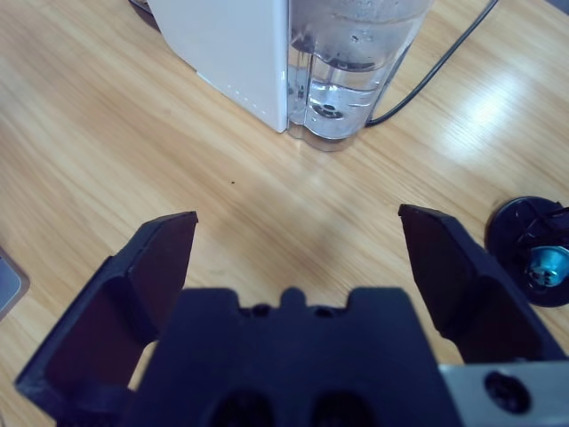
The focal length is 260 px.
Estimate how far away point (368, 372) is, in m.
0.04
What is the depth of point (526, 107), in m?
0.30
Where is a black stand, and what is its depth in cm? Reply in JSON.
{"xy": [529, 245], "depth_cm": 24.6}
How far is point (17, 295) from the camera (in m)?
0.23
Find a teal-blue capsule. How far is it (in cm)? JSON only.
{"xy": [544, 263], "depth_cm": 22.4}
